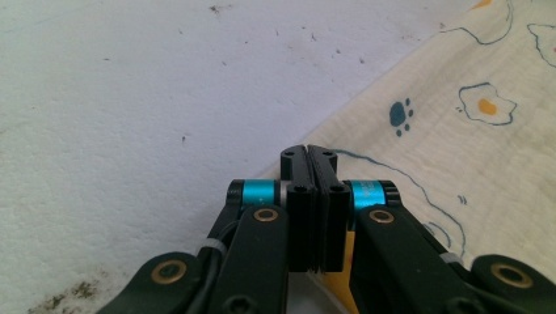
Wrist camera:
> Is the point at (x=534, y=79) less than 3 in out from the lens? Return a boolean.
False
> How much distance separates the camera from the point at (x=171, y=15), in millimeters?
Its depth is about 156 mm.
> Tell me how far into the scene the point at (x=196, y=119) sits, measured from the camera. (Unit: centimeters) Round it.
Roughly 12 cm.
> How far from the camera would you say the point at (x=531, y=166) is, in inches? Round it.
I'd estimate 5 in.
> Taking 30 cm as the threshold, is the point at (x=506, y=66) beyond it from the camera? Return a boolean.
False
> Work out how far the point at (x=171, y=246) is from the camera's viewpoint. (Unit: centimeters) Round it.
10 cm from the camera.
